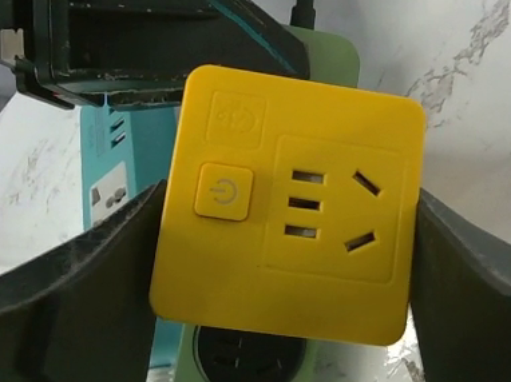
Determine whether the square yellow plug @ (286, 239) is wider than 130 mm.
nope

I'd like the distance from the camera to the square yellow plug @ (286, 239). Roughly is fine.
5 in, roughly.

